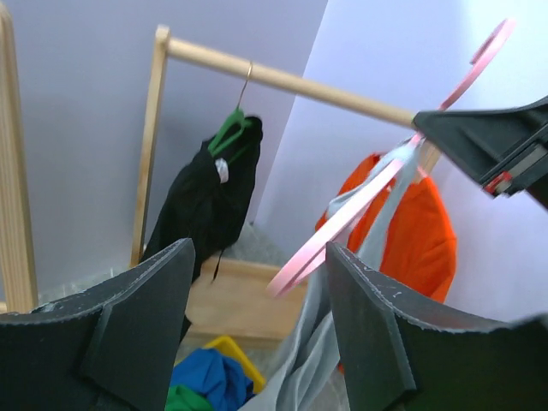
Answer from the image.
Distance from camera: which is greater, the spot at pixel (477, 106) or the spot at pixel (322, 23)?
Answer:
spot at pixel (322, 23)
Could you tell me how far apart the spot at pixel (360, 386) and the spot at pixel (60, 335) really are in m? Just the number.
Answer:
0.075
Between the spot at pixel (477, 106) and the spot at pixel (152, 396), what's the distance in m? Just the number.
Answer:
0.732
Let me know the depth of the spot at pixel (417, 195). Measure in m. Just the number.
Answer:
0.598
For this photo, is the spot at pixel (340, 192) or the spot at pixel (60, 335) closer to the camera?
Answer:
spot at pixel (60, 335)
